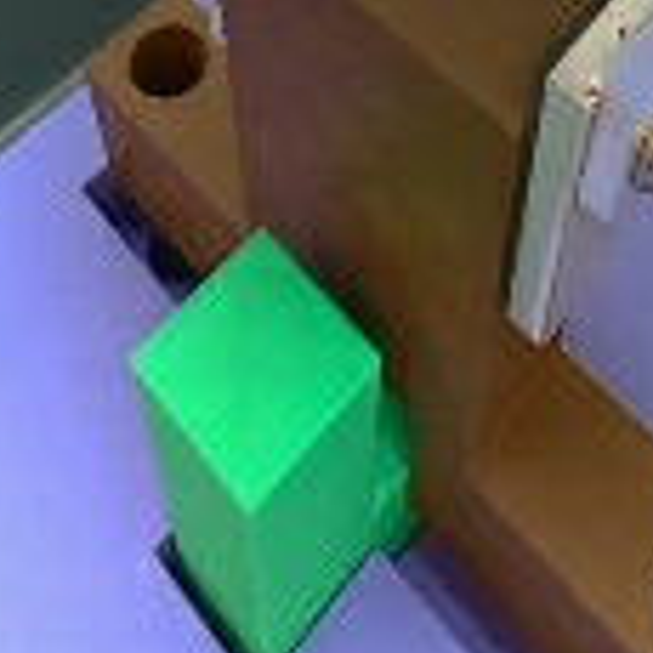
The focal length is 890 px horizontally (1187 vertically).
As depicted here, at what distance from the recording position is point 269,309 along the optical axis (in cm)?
15.1

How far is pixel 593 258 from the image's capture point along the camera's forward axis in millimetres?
128

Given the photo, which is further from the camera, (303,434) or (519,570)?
(519,570)

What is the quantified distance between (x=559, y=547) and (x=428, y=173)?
6.4cm

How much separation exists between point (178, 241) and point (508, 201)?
0.411 feet

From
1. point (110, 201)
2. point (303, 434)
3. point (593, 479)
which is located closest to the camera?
point (303, 434)

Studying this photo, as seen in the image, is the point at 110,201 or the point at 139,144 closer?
the point at 139,144

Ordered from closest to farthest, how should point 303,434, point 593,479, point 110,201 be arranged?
point 303,434 → point 593,479 → point 110,201

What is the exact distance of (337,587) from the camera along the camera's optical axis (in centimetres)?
18.7

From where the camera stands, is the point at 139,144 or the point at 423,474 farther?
the point at 139,144

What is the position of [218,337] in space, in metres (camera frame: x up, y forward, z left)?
(-0.001, 0.149, 0.018)

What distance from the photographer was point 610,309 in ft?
0.71

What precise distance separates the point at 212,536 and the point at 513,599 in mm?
63

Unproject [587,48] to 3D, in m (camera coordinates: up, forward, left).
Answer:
(0.026, 0.108, -0.032)

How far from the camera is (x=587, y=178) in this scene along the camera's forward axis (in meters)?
0.11

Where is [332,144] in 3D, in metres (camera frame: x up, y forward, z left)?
(0.022, 0.143, -0.001)

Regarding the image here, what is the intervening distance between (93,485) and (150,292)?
0.04m

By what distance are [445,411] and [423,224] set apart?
0.04 metres

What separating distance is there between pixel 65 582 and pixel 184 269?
0.09 meters

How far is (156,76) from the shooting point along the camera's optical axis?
22.6 cm

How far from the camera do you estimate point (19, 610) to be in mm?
186

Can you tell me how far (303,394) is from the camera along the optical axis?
0.471 feet

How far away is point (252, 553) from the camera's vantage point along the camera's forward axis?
0.478ft
